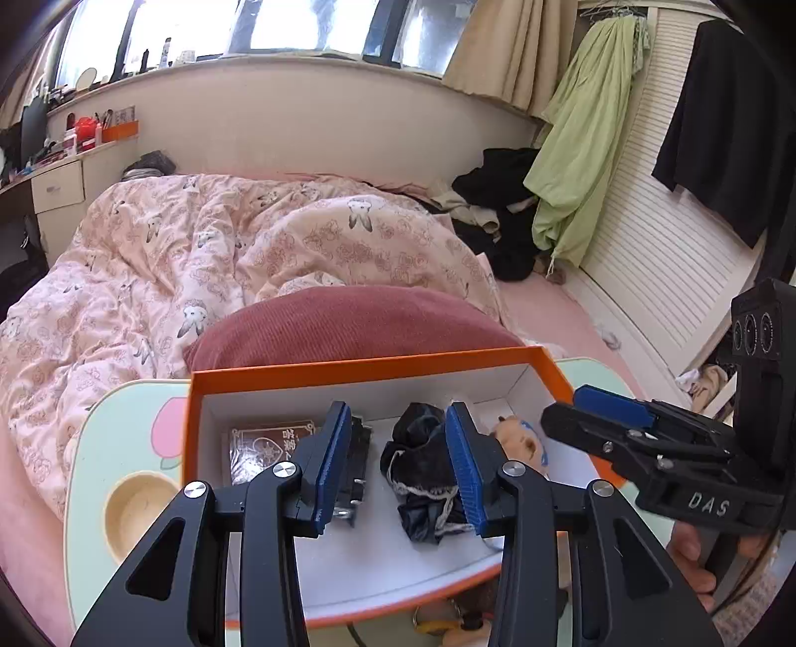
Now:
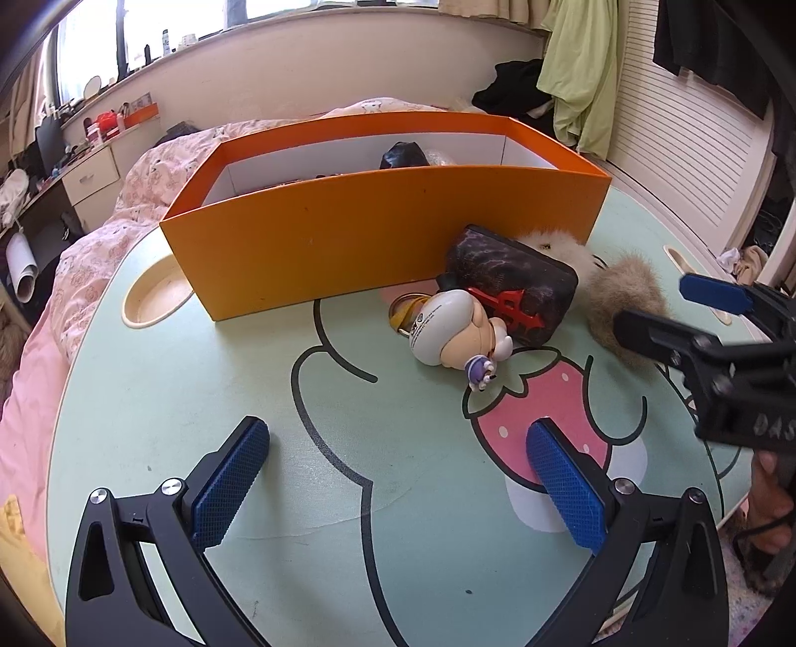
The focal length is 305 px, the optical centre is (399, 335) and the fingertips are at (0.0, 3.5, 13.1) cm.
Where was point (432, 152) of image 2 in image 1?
[448, 394]
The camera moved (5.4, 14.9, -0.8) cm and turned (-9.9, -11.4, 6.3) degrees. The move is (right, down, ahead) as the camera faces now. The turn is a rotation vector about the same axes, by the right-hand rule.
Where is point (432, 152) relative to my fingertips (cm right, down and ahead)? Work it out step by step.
Match in image 1: (448, 394)
Lens distortion: too large to triangulate
Depth by eye ≈ 21.9 cm
Right of the camera ≈ 2.7 cm
Down from the camera ≈ -15.2 cm
From the fingertips = (right, down, depth) − fingertips = (2.7, -15.2, 21.9) − (0.0, 3.5, 13.1) = (2.7, -18.7, 8.8) cm
Would closing now pinch that exact spot? no
